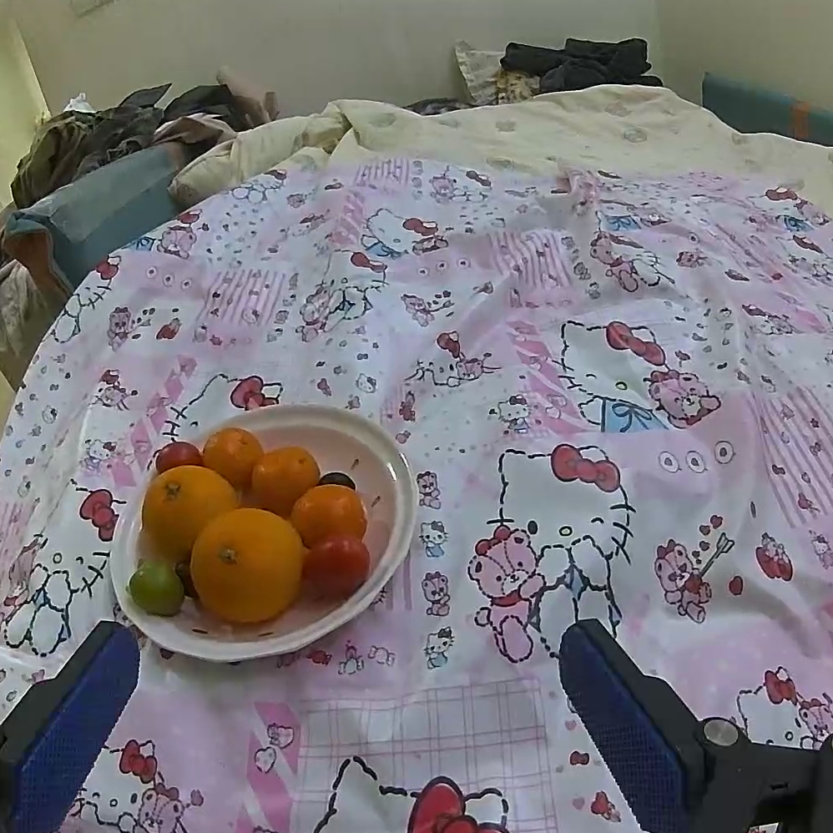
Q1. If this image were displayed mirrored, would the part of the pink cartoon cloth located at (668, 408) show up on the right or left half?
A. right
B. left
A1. B

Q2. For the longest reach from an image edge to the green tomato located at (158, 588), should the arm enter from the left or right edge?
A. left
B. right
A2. B

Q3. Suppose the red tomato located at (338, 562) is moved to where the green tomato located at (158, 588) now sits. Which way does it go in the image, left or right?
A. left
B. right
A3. A

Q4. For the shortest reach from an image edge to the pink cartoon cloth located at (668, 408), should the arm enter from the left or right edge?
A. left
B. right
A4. B

